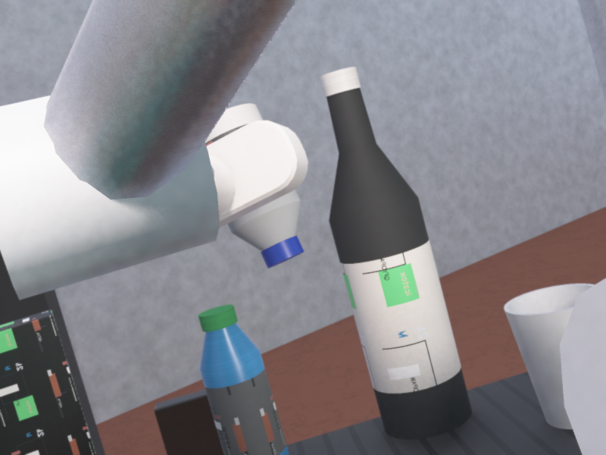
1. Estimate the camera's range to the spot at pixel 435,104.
Depth: 407.8 cm.
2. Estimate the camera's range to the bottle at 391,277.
Depth: 59.2 cm.
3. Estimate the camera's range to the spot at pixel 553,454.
Depth: 52.4 cm.
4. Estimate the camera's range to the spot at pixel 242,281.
Depth: 342.2 cm.
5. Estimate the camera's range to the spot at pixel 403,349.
Depth: 59.9 cm.
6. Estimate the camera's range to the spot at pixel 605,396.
Depth: 18.1 cm.
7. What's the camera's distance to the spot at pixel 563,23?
The camera is 465.6 cm from the spot at pixel 563,23.
